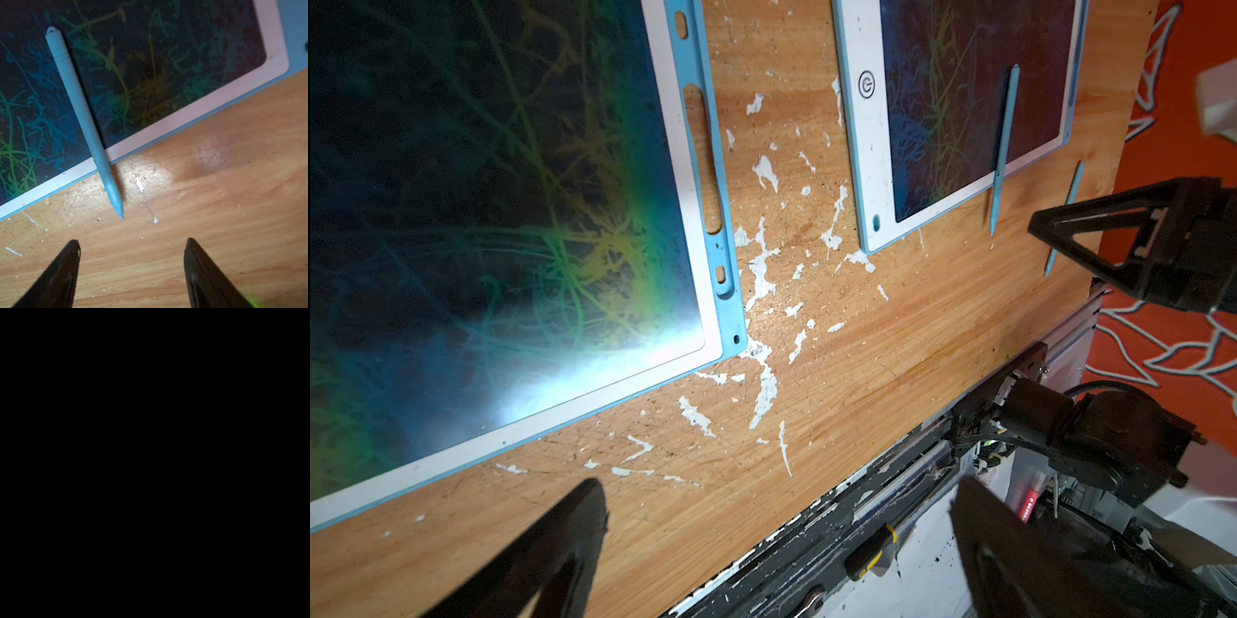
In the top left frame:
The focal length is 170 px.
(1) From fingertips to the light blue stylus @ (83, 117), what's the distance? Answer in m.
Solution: The gap between the jaw tips and the light blue stylus @ (83, 117) is about 0.079 meters.
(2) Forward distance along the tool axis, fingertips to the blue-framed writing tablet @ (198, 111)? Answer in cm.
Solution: The blue-framed writing tablet @ (198, 111) lies ahead of the gripper tips, along the gripper axis, by 4.3 centimeters.
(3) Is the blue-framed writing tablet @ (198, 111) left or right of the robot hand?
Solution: For alignment with the blue-framed writing tablet @ (198, 111), the direction of travel is right.
